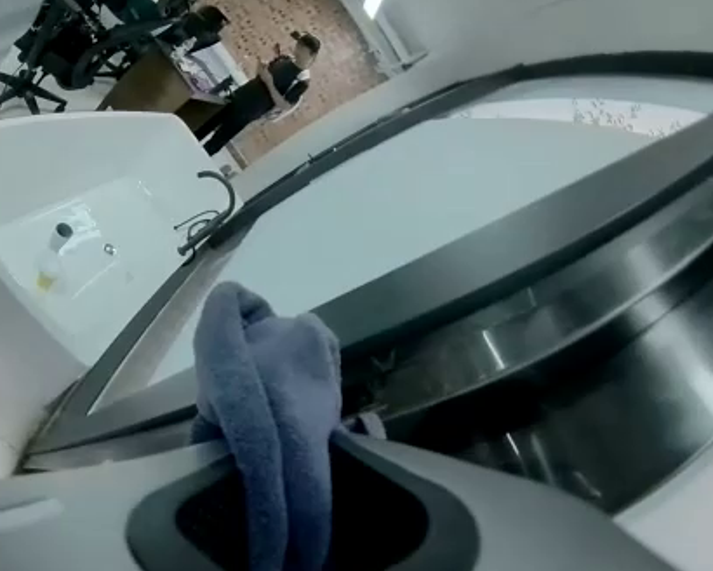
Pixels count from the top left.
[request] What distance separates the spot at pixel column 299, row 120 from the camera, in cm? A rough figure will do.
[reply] 276
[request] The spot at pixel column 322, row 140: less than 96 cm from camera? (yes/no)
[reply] No.
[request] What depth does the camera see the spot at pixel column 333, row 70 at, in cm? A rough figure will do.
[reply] 262
